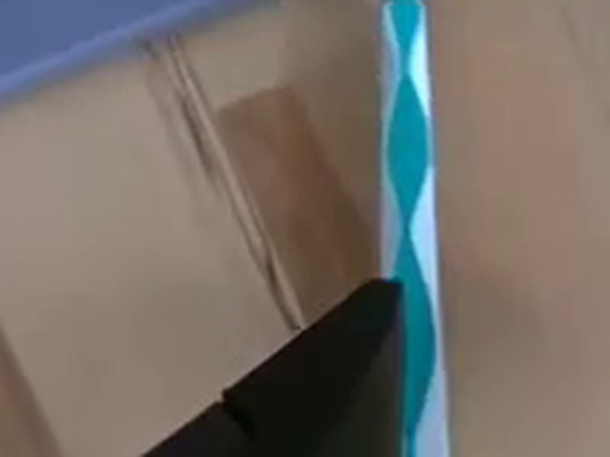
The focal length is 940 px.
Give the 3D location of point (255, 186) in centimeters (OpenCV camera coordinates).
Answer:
(-0.6, -0.6, 12.7)

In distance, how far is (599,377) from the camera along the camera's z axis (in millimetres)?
121

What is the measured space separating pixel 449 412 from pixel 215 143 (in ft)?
0.16

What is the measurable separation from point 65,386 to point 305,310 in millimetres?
38

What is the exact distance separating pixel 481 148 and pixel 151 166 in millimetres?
45

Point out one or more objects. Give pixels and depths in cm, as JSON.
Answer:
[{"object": "lavender-handled spoon", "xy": [39, 27], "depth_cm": 12.4}, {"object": "striped teal-and-white spoon", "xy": [406, 218], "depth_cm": 11.2}]

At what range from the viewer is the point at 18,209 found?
0.14 metres

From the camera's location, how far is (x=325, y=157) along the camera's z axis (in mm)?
124

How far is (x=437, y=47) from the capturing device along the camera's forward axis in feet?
0.38

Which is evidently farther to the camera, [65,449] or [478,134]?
[65,449]

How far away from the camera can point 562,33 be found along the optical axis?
111 millimetres

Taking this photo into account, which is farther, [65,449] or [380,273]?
[65,449]

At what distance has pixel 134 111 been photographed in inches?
5.10

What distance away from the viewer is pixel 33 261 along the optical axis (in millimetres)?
139

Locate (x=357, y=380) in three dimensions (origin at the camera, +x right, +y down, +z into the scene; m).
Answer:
(0.005, 0.012, 0.078)

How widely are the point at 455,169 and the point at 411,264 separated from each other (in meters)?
0.01

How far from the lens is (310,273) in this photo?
12.8cm
